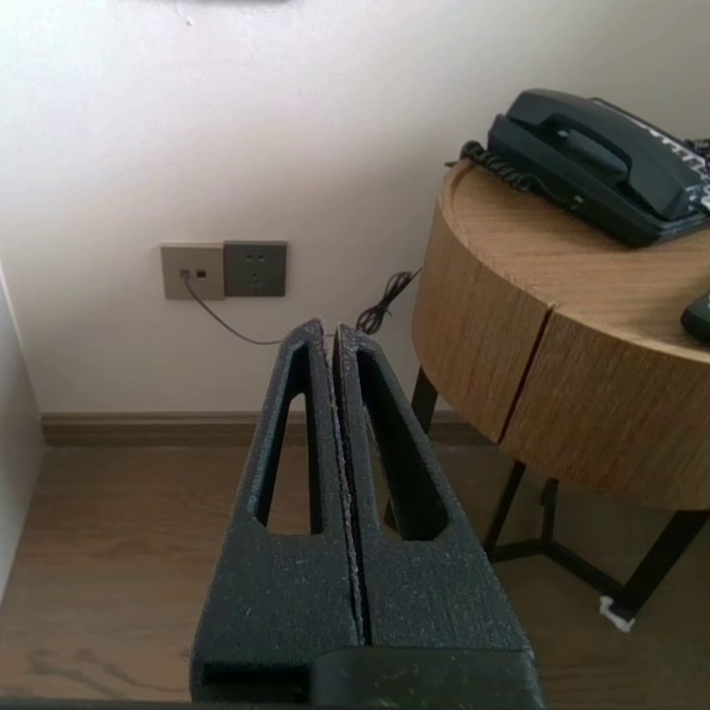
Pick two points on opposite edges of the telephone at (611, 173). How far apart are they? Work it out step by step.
True size ≈ 10.4 cm
Edge pixels: (593, 223), (633, 116)
Size in the image = sqrt((633 - 593)^2 + (223 - 116)^2) = 114 px
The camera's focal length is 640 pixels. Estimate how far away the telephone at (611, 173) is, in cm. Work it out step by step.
Distance = focal length * true size / size in the image = 640 * 10.4 / 114 = 58.4 cm
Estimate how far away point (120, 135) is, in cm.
80.0
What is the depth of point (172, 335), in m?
1.012
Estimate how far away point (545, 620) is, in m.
0.940
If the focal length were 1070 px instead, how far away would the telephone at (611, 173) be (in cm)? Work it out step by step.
Distance = focal length * true size / size in the image = 1070 * 10.4 / 114 = 97.6 cm
